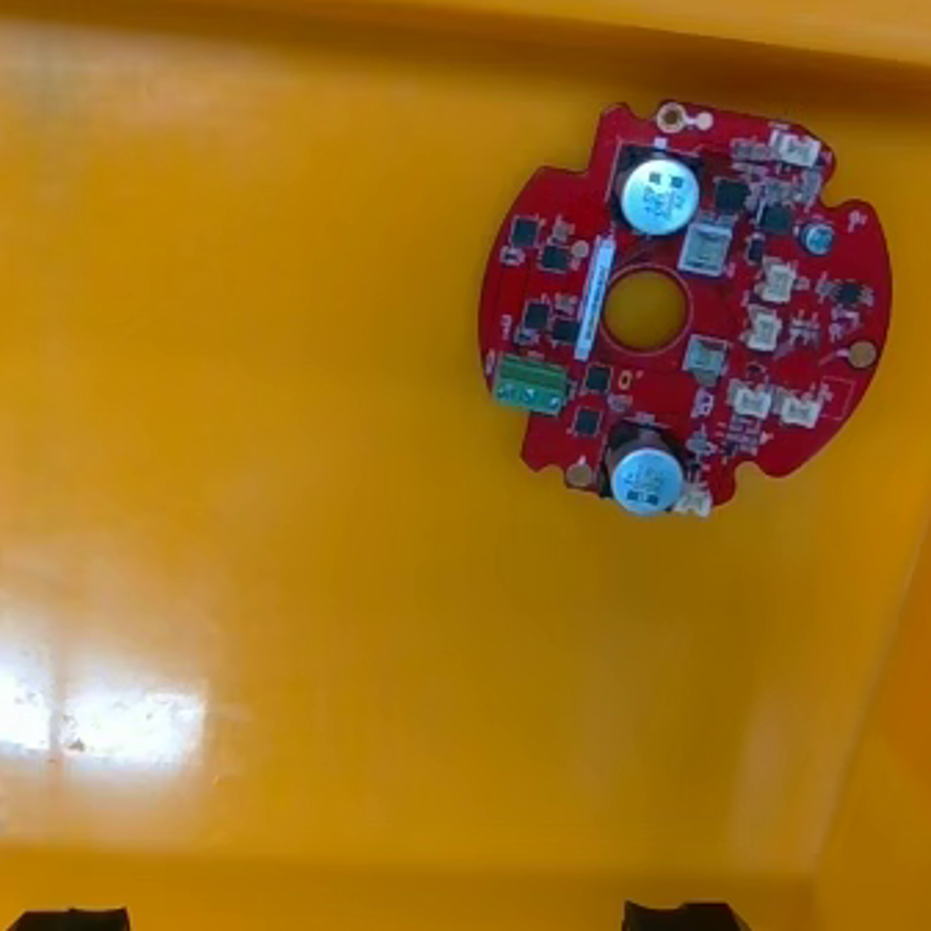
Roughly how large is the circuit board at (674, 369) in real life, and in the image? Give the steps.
Physical span ~ 8.8 cm
Opposite edges: (650, 512), (719, 111)
Span in pixels = sqrt((719 - 650)**2 + (512 - 111)**2) = 407 px
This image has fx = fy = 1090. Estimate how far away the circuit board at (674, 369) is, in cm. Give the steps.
Depth = focal length * physical span / span in pixels = 1090 * 8.8 / 407 = 23.6 cm
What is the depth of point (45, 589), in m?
0.273
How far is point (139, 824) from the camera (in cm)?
30.2
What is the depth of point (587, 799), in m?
0.306
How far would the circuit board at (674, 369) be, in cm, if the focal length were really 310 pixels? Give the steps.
Depth = focal length * physical span / span in pixels = 310 * 8.8 / 407 = 6.7 cm
